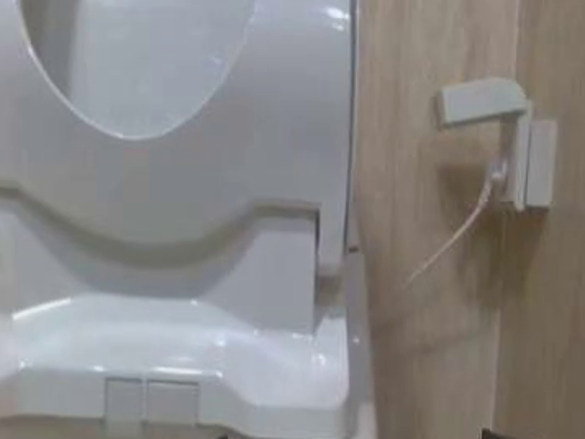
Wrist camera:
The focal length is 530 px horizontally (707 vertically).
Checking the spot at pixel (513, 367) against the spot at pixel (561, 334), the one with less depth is the spot at pixel (561, 334).
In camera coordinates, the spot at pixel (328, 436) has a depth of 431mm.
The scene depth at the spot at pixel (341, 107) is 461mm.
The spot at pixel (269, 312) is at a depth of 484mm.
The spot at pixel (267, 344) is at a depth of 472mm.
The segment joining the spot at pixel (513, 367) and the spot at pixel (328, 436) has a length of 458mm.
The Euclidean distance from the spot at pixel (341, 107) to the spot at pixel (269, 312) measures 151mm.
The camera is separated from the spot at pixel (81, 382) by 456mm.
